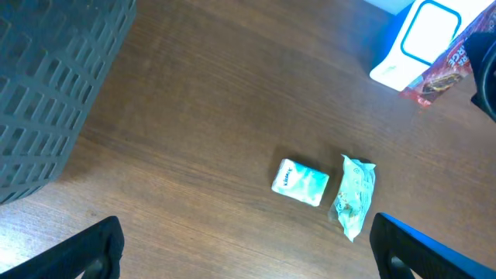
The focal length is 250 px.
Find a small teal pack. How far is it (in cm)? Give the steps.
Pixel: (301, 182)
Opposite edges: (276, 173), (323, 191)
Apparent size = √((323 - 276)² + (191 - 173)²) = 50 px
True size ≈ 7.7 cm
Depth = focal length × true size / apparent size = 250 × 7.7 / 50 = 38.5 cm
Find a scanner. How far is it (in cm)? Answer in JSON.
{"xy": [411, 46], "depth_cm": 39.3}
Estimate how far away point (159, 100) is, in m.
0.397
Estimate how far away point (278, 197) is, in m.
0.407
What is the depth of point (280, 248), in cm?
39.8
